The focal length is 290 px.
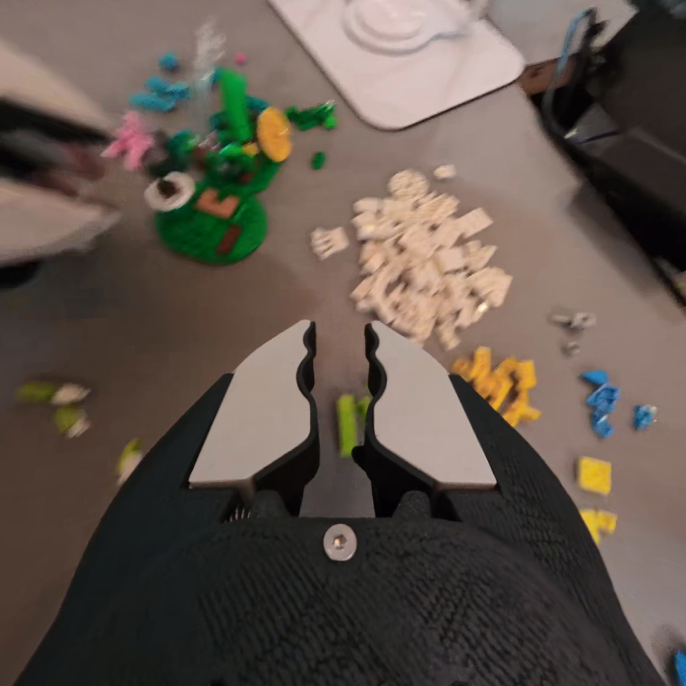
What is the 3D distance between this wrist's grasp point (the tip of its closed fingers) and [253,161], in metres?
0.160

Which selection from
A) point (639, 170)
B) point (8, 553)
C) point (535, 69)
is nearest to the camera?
point (8, 553)

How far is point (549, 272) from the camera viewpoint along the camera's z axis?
0.210 metres

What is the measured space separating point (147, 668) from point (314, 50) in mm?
381

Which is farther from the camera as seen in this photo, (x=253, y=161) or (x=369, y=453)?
(x=253, y=161)

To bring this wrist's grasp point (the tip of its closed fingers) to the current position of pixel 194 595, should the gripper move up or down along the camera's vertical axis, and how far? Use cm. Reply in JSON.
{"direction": "down", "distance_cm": 4.7}

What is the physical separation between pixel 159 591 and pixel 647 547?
0.245m

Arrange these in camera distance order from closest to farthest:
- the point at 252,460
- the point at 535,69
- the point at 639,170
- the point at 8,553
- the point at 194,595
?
the point at 194,595, the point at 252,460, the point at 8,553, the point at 639,170, the point at 535,69

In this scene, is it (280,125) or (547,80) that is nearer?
(280,125)

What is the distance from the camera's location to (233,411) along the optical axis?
0.080 meters

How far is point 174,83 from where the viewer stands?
0.816 feet

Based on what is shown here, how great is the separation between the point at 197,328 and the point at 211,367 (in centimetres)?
2.9

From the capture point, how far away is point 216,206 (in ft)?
0.653

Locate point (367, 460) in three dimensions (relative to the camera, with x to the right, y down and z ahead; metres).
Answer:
(0.007, 0.032, 0.078)

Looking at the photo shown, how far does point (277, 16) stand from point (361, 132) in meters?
0.163

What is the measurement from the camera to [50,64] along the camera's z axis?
0.249m

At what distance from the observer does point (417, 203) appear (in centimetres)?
21.9

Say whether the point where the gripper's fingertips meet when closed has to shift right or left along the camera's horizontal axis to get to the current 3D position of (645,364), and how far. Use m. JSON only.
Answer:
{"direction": "right", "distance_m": 0.203}

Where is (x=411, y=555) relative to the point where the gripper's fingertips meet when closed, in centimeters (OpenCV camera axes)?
(1.2, 4.4, -9.6)

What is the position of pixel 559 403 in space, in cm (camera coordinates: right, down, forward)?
(13.8, 3.9, 18.4)

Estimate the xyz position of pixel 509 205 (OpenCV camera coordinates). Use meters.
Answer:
(0.130, -0.107, 0.225)

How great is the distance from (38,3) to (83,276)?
0.302 m

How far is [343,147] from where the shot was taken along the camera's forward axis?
23.6cm

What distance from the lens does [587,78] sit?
0.951 feet

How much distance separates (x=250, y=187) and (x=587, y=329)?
0.857ft

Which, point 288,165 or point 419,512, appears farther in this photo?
point 288,165

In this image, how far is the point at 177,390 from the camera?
0.178 meters
